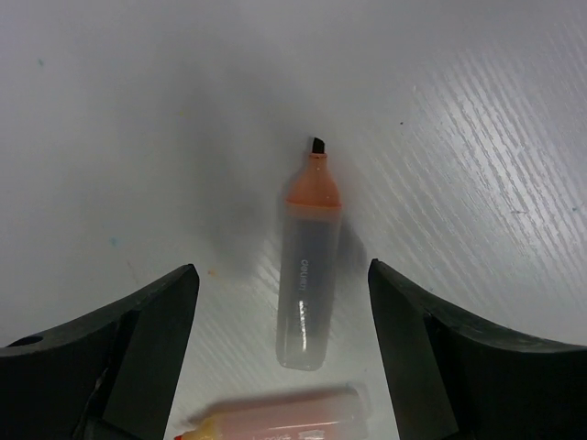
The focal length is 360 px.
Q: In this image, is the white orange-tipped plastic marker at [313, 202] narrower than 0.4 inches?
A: No
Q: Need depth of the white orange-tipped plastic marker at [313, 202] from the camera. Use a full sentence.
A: The white orange-tipped plastic marker at [313, 202] sits 5.5 inches from the camera.
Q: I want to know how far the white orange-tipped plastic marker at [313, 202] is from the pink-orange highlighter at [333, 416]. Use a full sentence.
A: The straight-line distance between the white orange-tipped plastic marker at [313, 202] and the pink-orange highlighter at [333, 416] is 4.3 inches.
